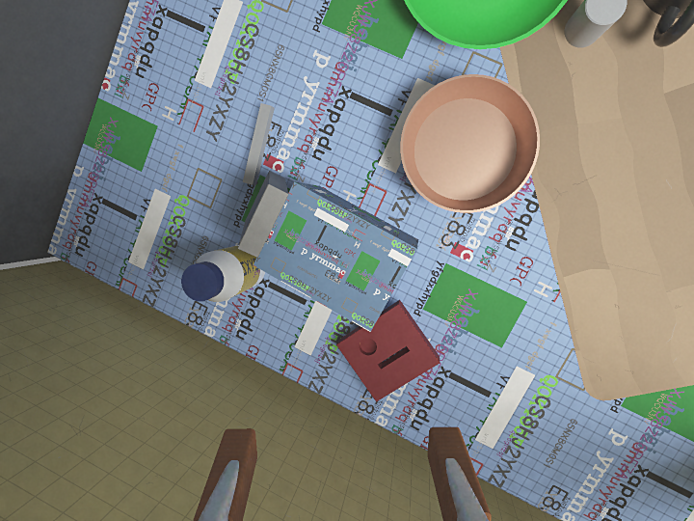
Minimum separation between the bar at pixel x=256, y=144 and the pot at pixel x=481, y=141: 12.6 cm
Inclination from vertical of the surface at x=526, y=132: 14 degrees
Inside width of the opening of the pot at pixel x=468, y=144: 10.2 cm
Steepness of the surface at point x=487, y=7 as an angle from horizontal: 0 degrees
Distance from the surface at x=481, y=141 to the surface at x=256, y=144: 20.0 cm
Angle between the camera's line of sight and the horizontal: 78 degrees
